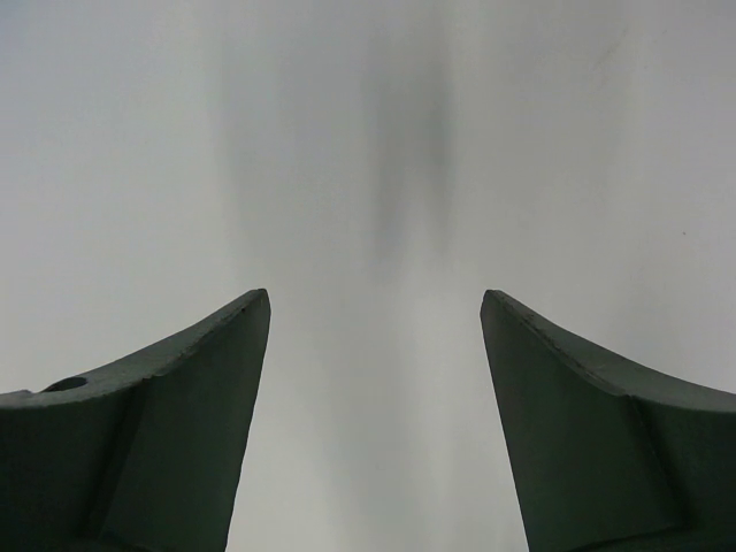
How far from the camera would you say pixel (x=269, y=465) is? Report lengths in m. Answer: 0.348 m.
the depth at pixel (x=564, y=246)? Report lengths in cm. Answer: 29.8 cm.
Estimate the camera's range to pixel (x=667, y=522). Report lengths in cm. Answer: 6.0 cm.
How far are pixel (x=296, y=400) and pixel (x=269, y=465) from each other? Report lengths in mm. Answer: 59 mm.
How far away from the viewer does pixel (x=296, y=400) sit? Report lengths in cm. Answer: 33.7 cm.
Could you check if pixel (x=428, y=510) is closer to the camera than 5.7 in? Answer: No.
